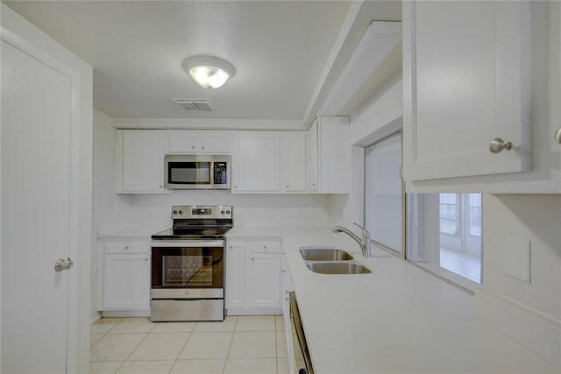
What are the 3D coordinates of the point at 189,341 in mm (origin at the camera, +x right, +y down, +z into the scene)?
(-813, 1383, 2262)

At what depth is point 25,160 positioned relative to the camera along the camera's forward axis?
126 centimetres

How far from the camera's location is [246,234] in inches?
109

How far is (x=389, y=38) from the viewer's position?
3.97ft

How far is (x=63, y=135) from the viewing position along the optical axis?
148cm

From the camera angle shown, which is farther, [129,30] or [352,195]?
[352,195]

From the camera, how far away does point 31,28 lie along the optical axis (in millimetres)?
1344

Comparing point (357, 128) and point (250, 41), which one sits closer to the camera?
point (250, 41)

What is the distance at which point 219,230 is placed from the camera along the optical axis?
303 cm

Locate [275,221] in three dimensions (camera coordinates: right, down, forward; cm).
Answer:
(-7, 46, 341)

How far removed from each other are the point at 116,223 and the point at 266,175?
6.06 ft

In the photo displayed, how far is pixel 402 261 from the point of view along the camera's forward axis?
1.62 meters

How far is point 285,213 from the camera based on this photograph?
3426mm

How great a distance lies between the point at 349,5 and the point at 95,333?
10.9 ft

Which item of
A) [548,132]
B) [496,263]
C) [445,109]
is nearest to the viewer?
[548,132]

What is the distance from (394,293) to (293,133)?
7.69 ft

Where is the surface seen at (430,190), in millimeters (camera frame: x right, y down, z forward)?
(424, 10, 712)

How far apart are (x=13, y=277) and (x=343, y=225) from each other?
2.43 metres

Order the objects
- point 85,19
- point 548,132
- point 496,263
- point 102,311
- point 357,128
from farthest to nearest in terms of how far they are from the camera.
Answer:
point 102,311 > point 357,128 > point 85,19 > point 496,263 > point 548,132

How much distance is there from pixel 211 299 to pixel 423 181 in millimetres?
2490

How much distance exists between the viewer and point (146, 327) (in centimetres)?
252

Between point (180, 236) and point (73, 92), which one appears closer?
point (73, 92)

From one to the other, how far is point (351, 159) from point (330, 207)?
3.51 ft
